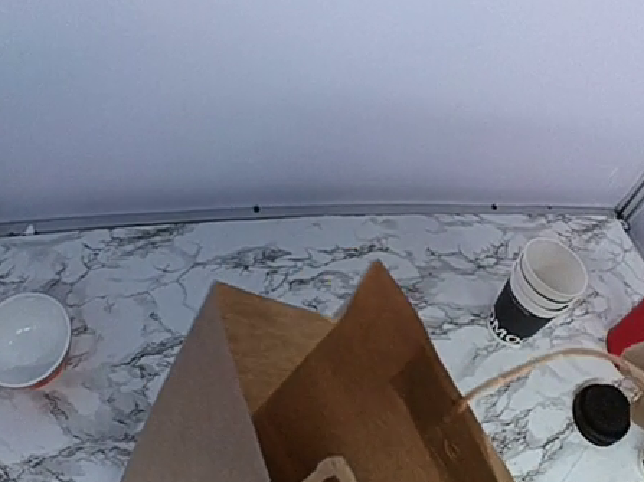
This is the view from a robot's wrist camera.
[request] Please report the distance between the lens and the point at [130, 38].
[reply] ~49.3 cm
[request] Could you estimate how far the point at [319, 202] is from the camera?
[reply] ~74.8 cm
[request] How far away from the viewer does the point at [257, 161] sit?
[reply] ~66.7 cm
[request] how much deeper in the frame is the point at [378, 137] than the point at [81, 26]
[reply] ~20.6 cm
